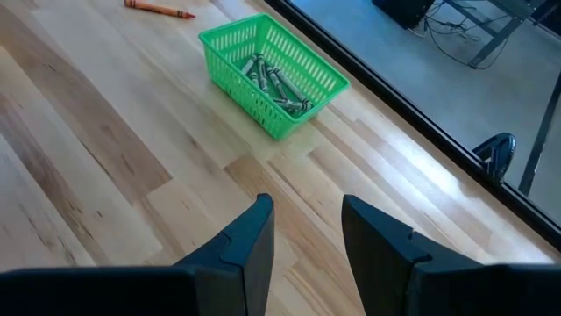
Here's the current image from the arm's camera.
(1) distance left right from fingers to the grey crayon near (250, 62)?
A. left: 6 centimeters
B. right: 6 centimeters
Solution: A.
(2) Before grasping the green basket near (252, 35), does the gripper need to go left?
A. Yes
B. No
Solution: A.
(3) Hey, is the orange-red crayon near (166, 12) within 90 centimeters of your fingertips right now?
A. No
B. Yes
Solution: B.
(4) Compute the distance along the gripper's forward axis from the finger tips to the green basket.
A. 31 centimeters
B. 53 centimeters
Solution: A.
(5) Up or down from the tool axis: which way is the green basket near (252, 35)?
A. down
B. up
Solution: B.
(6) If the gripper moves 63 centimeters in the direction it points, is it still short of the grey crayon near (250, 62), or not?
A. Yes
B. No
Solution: B.
